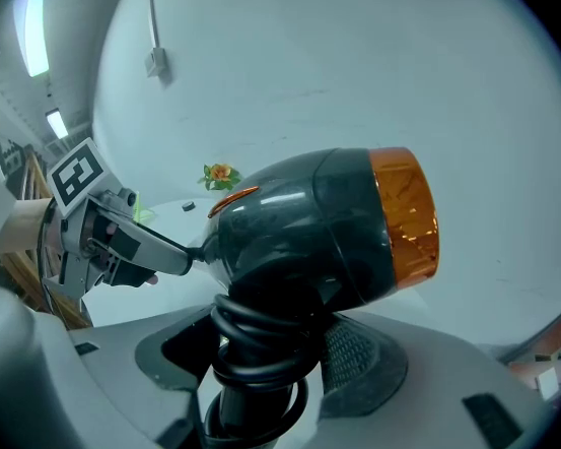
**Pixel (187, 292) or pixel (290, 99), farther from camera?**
pixel (290, 99)

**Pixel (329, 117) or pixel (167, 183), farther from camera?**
pixel (167, 183)

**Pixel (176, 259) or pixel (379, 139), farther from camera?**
pixel (379, 139)

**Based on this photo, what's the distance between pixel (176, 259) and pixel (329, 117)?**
33.4 cm

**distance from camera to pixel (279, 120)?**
30.6 cm

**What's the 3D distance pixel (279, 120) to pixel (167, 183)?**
75.0 cm

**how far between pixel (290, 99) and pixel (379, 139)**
19.0 cm

